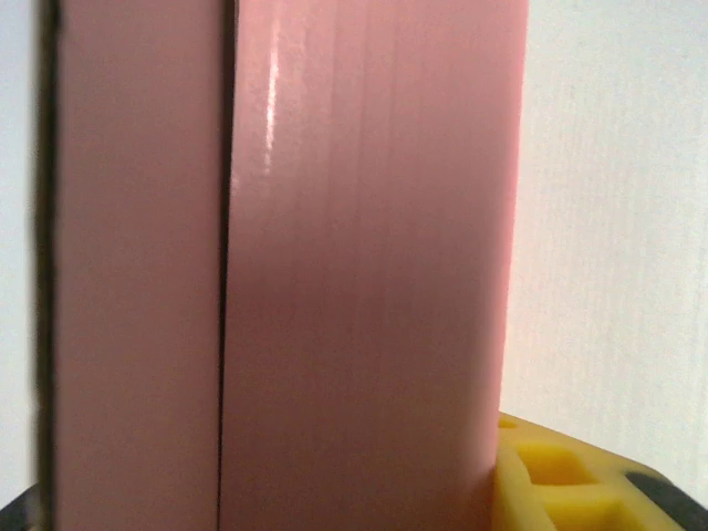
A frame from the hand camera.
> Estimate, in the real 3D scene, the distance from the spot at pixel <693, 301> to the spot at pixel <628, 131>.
63mm
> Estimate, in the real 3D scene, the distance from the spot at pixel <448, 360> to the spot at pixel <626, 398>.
131mm
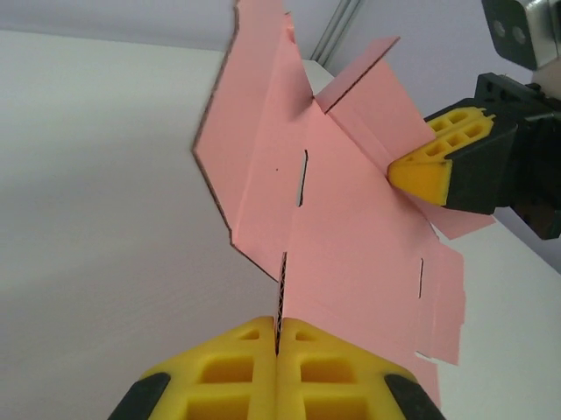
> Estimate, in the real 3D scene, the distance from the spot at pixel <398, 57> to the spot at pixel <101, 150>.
672mm
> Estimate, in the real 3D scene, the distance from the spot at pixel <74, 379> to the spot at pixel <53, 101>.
264mm
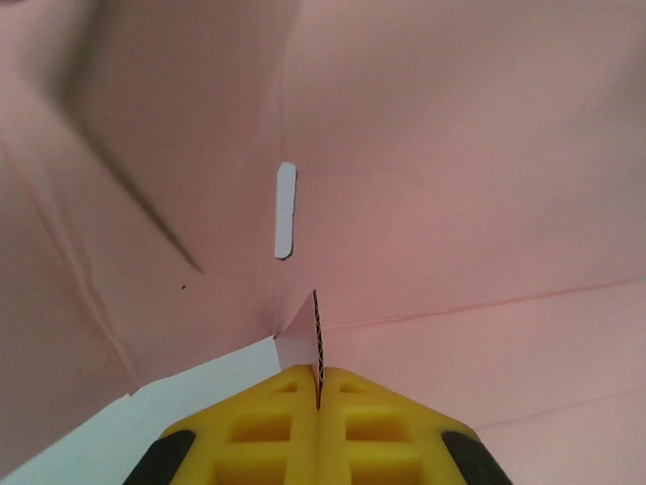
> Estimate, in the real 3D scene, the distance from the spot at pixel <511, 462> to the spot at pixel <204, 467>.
137mm
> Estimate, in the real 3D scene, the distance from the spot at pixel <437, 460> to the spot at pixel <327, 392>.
26mm
